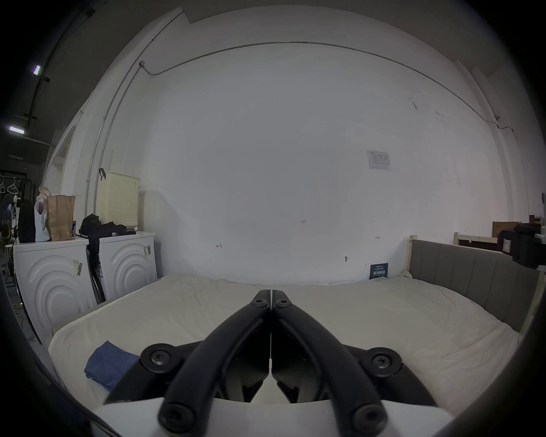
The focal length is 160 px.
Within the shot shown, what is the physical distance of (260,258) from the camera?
118.0 cm

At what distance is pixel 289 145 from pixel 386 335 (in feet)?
4.327

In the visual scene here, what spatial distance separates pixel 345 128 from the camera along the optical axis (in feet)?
3.732

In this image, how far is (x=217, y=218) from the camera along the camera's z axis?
121.7 cm

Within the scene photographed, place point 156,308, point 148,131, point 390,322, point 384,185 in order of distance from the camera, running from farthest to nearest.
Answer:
point 148,131
point 384,185
point 156,308
point 390,322

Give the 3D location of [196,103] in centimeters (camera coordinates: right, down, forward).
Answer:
(-77.5, -117.6, 125.2)

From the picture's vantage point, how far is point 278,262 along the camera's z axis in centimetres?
116.9

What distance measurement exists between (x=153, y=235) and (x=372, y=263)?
5.980 feet

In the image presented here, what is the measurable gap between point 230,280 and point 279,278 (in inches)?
15.11

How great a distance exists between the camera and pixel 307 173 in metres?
1.163

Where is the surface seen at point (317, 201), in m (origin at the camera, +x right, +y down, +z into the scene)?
(0.323, -0.132, 1.155)

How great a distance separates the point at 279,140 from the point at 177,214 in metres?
1.054

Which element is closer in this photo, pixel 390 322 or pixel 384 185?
pixel 390 322

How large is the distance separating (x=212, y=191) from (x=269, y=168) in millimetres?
484

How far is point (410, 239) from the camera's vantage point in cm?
103.1

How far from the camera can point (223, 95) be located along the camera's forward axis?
1226mm

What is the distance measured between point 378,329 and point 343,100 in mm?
1691

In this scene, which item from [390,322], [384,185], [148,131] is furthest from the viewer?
[148,131]

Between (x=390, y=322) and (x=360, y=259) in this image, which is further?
(x=360, y=259)

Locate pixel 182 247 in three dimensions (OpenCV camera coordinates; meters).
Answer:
(-0.782, 0.241, 1.243)

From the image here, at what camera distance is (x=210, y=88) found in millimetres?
1240

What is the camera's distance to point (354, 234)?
1.128 meters
